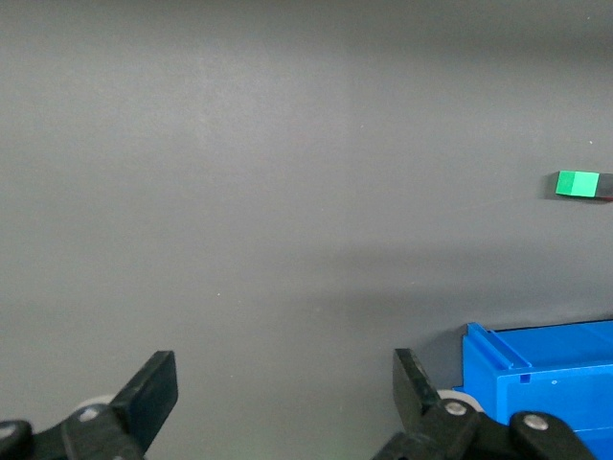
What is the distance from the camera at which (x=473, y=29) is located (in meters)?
0.52

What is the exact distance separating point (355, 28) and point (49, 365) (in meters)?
0.71

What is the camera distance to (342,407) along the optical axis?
0.63 metres

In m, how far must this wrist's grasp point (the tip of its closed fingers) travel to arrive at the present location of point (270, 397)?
0.51

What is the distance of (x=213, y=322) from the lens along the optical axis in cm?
59.8

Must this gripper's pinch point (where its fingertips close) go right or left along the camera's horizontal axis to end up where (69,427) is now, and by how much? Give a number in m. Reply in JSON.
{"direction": "left", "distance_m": 0.055}

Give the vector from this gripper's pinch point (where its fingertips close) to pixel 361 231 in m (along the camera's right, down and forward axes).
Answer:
(0.091, -0.066, 0.409)

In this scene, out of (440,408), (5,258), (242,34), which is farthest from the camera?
(5,258)

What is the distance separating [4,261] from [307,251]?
47.2cm

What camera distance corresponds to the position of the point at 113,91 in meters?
0.53

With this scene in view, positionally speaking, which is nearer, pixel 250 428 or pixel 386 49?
pixel 386 49

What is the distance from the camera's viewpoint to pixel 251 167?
1.806 feet

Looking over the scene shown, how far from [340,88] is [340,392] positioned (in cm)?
48.6

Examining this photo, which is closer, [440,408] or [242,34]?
[440,408]

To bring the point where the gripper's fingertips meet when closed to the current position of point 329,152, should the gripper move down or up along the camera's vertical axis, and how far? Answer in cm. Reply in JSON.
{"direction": "up", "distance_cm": 18.2}

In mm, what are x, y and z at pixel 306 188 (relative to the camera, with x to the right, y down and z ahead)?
(-4, -69, 558)

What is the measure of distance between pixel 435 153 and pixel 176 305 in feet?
1.52

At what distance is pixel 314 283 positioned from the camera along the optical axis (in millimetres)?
588

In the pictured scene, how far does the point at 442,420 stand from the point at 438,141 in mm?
510

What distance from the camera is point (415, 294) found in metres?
0.59

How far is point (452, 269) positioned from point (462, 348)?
0.455 feet

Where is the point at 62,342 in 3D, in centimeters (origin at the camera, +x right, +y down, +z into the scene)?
(-40.3, 17.7, 60.0)

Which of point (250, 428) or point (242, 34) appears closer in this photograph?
point (242, 34)

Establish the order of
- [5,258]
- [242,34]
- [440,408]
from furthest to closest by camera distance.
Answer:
1. [5,258]
2. [242,34]
3. [440,408]

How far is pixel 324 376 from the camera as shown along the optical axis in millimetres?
620

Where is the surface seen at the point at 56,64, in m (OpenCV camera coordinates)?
(-0.355, -0.238, 0.517)

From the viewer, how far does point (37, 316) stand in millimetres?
590
